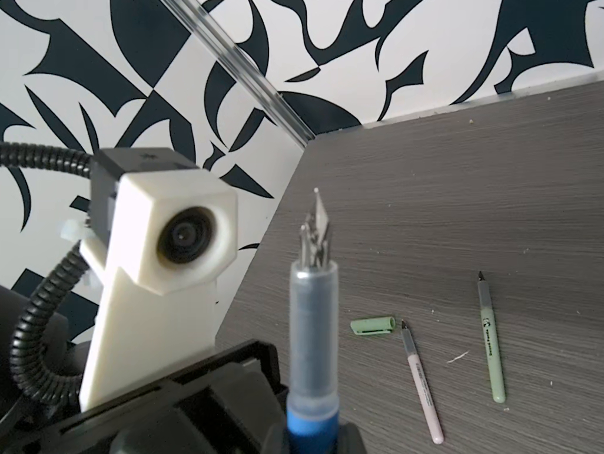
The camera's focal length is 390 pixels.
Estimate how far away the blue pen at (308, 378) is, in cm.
8.1
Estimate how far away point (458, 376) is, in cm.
38.3
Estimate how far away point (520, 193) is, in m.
0.445
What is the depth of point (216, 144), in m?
0.765
